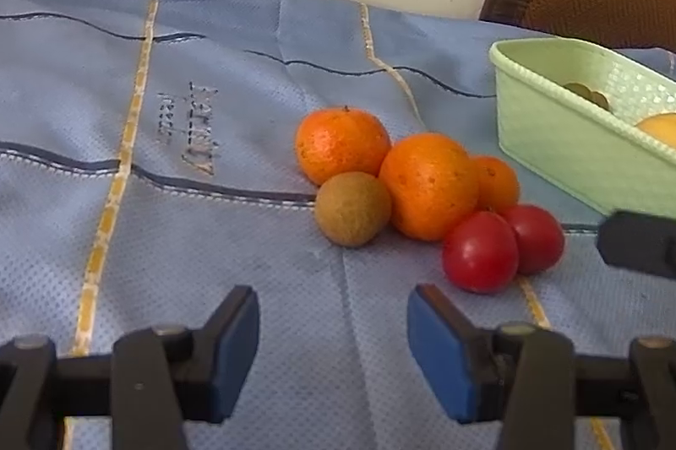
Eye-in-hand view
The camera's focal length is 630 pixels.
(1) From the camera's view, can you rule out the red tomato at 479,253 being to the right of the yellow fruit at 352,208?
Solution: No.
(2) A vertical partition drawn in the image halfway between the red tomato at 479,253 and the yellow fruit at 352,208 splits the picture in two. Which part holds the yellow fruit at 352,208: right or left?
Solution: Left.
